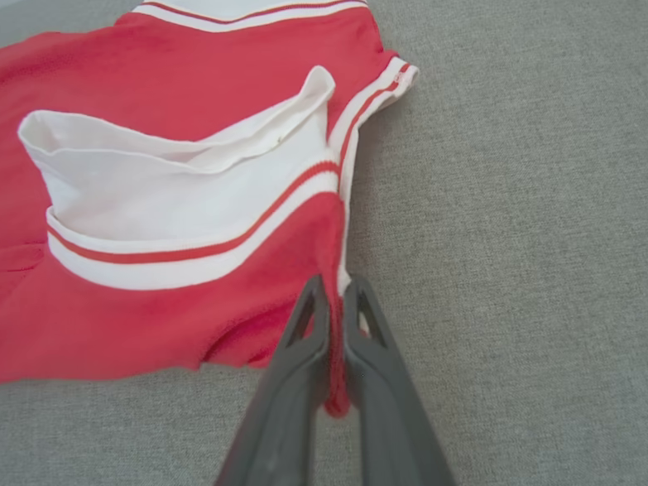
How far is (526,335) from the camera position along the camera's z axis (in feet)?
0.518

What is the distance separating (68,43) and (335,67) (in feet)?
0.575

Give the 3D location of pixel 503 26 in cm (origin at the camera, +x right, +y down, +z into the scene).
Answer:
(10.2, -12.3, 22.2)

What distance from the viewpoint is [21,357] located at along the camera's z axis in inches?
7.22

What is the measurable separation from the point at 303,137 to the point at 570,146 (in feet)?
0.405

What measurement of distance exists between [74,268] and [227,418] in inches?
3.42

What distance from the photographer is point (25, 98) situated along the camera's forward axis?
0.258 meters

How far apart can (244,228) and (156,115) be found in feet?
0.360

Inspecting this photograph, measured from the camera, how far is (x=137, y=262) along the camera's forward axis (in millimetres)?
166

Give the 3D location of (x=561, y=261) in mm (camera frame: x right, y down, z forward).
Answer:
(99, 8, 164)

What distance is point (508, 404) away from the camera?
0.153 metres

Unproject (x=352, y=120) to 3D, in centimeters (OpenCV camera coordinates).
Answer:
(1.3, -5.6, 18.6)

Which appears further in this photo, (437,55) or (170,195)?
(437,55)

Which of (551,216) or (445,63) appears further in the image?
(445,63)

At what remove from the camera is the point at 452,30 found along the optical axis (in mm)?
227

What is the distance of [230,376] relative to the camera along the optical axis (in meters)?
0.176

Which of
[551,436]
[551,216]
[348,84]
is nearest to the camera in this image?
[551,436]

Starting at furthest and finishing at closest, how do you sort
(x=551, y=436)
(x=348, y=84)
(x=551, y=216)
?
(x=348, y=84), (x=551, y=216), (x=551, y=436)

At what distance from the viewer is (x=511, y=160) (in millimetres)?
185

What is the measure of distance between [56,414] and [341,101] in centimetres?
19.4

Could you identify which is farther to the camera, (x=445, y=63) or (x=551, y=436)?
(x=445, y=63)

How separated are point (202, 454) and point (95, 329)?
0.226 feet

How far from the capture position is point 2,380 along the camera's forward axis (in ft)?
0.620
